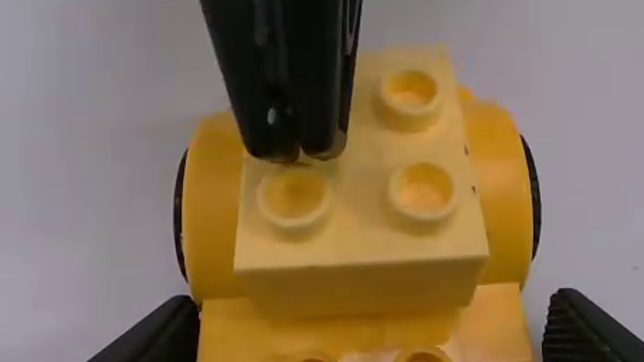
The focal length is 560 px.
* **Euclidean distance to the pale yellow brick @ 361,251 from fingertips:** 3.3cm
